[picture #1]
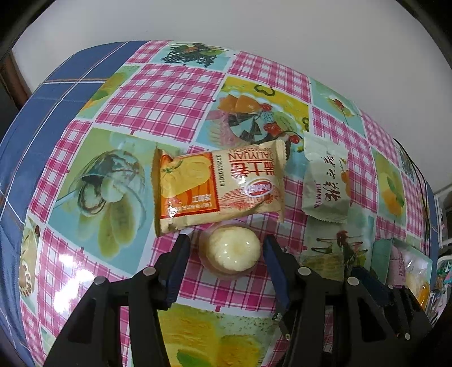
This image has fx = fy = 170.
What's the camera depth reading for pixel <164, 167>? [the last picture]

approximately 115 mm

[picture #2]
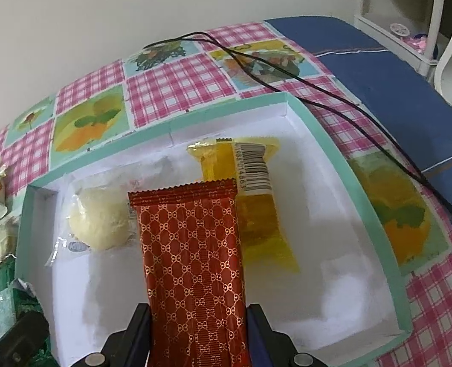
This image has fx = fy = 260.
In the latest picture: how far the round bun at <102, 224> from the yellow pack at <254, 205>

approximately 111 mm

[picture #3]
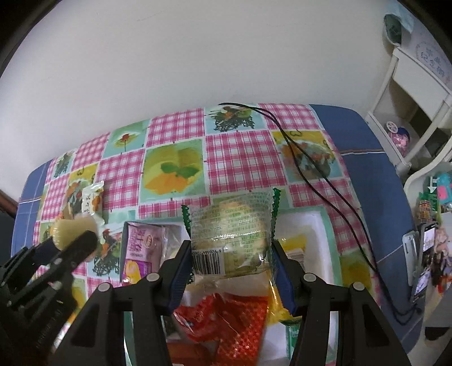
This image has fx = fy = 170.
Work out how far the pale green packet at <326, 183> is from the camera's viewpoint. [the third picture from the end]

approximately 139 mm

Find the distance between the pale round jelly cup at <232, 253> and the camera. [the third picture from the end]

approximately 95 mm

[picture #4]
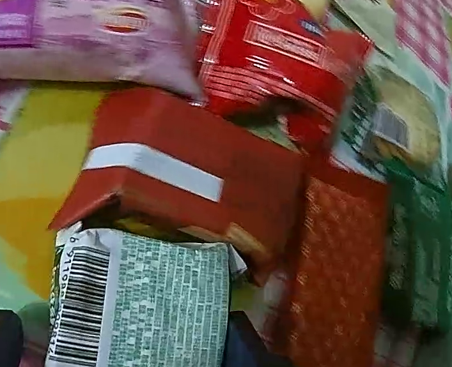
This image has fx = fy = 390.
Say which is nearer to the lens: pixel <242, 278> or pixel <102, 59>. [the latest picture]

pixel <102, 59>

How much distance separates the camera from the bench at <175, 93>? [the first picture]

approximately 166 mm

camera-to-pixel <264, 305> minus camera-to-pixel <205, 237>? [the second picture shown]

approximately 40 mm

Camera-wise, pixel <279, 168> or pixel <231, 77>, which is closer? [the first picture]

pixel <279, 168>

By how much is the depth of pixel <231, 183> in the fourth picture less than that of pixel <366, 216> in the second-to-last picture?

106 mm

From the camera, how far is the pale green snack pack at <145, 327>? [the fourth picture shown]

approximately 101 mm

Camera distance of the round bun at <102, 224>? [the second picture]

approximately 176 mm

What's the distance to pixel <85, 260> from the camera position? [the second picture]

approximately 200 mm

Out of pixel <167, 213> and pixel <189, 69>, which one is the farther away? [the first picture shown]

pixel <189, 69>

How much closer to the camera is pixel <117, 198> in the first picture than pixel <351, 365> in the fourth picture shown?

25 mm

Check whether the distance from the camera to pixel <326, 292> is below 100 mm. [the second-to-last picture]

yes

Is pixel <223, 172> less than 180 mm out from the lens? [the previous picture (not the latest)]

no

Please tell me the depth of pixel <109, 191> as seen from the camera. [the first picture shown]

approximately 126 mm

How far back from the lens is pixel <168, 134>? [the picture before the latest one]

approximately 318 mm

